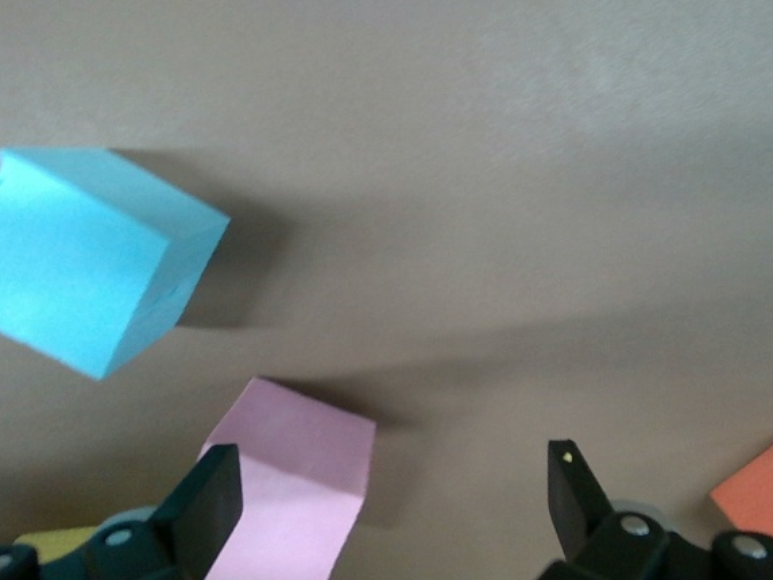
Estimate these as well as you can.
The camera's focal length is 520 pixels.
Q: in the end effector's frame, how should the end effector translate to align with the pink block at (302,448)?
Answer: left 41 millimetres, then down 24 millimetres
fingertips—the cyan block at (105,248) distance?
Answer: 117 millimetres
How far ahead, along the approach direction, is the pink block at (302,448) from the gripper fingers?
Answer: 48 millimetres
